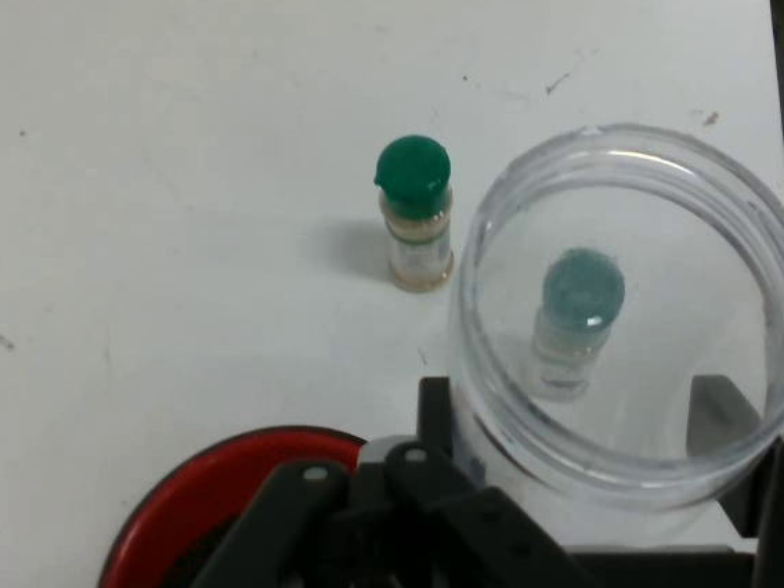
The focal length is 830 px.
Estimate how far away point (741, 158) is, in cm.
52.3
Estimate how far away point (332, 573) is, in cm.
13.5
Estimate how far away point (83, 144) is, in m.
0.539
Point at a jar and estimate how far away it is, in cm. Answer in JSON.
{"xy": [414, 170], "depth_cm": 40.1}
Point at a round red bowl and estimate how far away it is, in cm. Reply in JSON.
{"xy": [208, 490], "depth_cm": 39.0}
